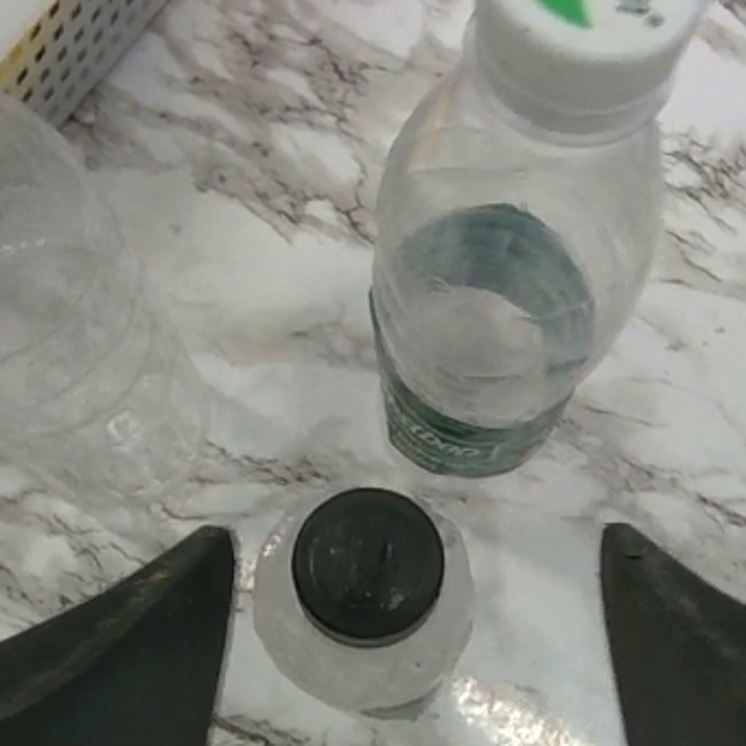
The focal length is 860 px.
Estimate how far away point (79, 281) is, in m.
0.182
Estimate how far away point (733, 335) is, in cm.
36.0
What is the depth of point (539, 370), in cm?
19.7
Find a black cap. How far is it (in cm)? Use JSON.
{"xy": [368, 550], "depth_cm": 16.9}
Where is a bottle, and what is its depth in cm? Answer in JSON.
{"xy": [519, 204], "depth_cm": 15.5}
